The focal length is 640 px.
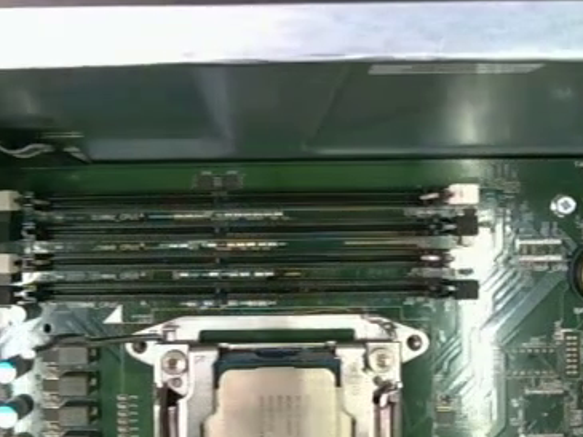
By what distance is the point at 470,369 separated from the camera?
0.734ft

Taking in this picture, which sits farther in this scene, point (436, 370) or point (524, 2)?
point (436, 370)

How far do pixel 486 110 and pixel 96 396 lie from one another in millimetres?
155

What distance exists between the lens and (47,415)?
0.695 ft

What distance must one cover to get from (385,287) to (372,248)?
0.048 feet

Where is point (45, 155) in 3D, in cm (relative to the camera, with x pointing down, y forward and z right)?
(-2.1, 20.8, -8.2)

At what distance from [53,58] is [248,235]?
152 millimetres

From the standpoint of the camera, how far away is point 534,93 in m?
0.135

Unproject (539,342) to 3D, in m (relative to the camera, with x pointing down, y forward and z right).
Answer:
(0.043, 0.226, 0.086)

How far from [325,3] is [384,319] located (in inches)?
6.33

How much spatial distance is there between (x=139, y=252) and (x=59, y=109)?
0.245 feet

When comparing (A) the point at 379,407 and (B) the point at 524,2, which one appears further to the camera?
(A) the point at 379,407

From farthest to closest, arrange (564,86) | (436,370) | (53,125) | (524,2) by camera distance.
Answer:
(436,370)
(53,125)
(564,86)
(524,2)

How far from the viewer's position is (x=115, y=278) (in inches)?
8.50

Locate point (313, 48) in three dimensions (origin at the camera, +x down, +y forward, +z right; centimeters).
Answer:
(-1.9, 7.2, 0.2)

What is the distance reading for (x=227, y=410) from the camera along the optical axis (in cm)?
20.9

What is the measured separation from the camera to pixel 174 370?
209mm

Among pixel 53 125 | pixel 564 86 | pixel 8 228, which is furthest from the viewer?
pixel 8 228

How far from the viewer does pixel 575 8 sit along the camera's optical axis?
74mm

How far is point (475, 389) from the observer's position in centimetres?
22.4

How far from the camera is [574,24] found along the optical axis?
0.074 meters

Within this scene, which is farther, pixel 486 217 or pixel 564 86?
pixel 486 217

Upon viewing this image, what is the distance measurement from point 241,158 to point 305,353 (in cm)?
7.0
